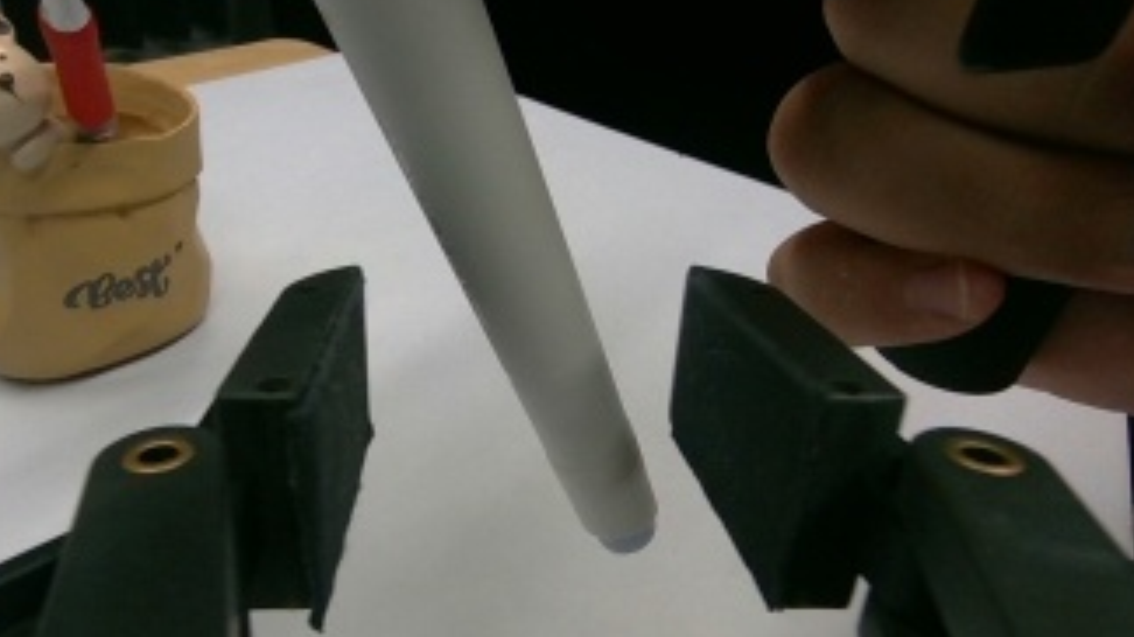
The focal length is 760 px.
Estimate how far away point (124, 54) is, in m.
2.308
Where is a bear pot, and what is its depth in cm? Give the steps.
Pixel: (71, 236)
Edges: (30, 54), (102, 368)
Span in pixels = √((102 - 30)² + (368 - 54)²) = 322 px
Physical span ≈ 9.4 cm
Depth = focal length · physical span / span in pixels = 760 · 9.4 / 322 = 22.2 cm
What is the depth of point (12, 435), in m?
0.222
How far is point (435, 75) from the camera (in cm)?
7.5
